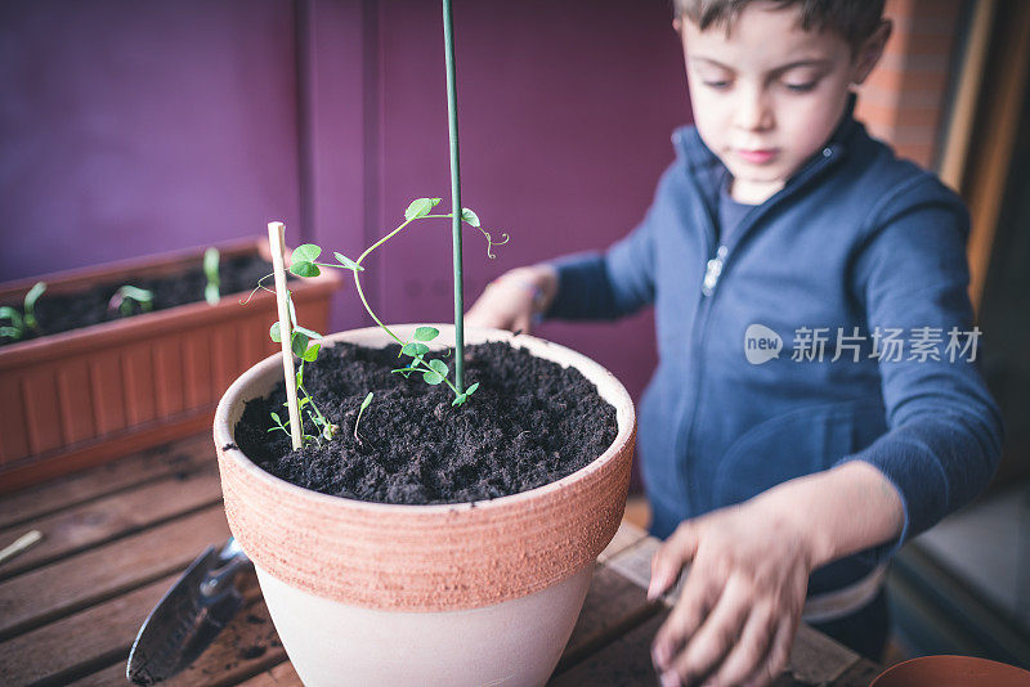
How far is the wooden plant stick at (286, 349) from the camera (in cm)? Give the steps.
Edge pixels: (275, 221), (299, 448)
Actual size ≈ 18.4 cm
Size in pixels = √((299 - 275)² + (448 - 221)²) = 228 px
Focal length ≈ 780 px
Distance from the camera = focal length × actual size / size in pixels = 780 × 18.4 / 228 = 62.9 cm
